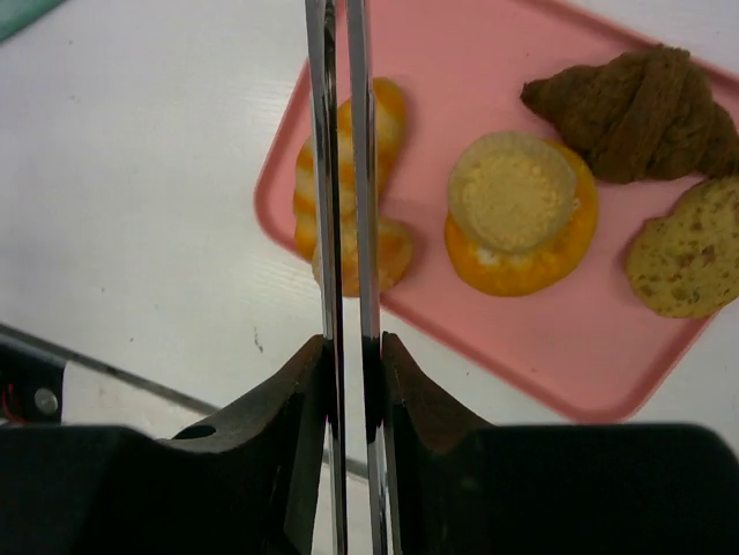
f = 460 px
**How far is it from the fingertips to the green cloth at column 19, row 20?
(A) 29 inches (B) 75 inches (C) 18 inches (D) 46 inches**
C

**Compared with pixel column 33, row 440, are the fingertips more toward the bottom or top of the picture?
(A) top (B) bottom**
A

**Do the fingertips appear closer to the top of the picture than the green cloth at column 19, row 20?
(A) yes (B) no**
B

